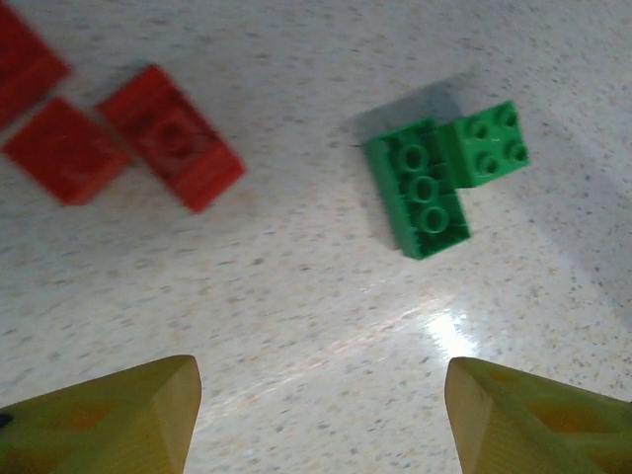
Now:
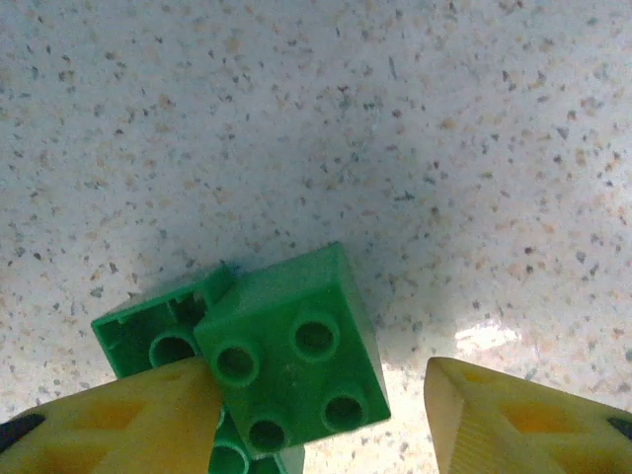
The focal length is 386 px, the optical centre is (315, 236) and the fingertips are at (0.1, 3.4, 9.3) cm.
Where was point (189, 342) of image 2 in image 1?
[420, 149]
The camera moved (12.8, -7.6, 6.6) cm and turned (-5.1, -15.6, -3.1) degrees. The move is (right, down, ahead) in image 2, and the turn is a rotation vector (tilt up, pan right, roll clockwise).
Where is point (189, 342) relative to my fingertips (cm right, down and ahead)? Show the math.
Same point in image 1: (420, 149)
Lens distortion: small
With the camera's turn undone = (420, 149) rotated by (5.1, 15.6, 3.1) degrees = (557, 108)
Parallax in x = 557 - 189 = 368 px
Pixels from centre = 557 - 315 = 242 px
Depth = (focal length * move right - pixels from centre * move ahead) / parallax = (386 * 12.8 - 242 * 6.6) / 368 = (4940.8 - 1597.2) / 368 = 3343.6 / 368 = 9.1 cm
Right of the camera = (x - centre x) * depth / focal length = (189 - 315) * 9.1 / 386 = -3.0 cm
Down from the camera = (y - centre y) * depth / focal length = (342 - 236) * 9.1 / 386 = 2.5 cm
Offset = (right, down, depth) - fingertips = (-3.0, 2.5, 9.1) - (0.1, 3.4, 9.3) = (-3.1, -0.9, -0.2) cm
Is that point where the fingertips would close? maybe
